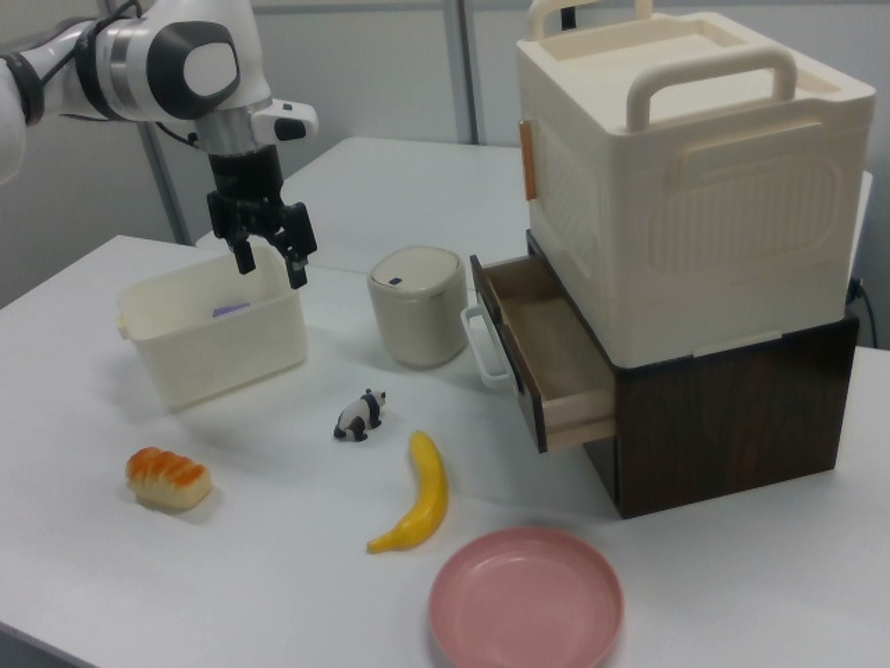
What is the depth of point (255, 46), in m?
0.88
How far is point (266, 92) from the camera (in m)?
0.90
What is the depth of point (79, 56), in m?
0.80
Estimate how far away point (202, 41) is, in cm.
79.3
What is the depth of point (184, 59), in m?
0.78
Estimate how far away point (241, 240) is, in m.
1.03
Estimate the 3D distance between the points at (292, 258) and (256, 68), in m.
0.21
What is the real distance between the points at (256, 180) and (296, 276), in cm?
12.0
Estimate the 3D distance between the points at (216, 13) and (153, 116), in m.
0.12
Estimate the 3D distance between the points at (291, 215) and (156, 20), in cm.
23.8
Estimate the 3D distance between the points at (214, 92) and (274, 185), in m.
0.15
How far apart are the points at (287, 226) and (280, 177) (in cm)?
6.0
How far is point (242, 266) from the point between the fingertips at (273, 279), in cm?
4.6
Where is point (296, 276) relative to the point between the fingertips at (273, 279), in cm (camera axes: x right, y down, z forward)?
3.6, 0.0, -4.3
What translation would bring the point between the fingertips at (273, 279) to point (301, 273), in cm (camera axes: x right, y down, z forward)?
4.1, -0.4, -4.3
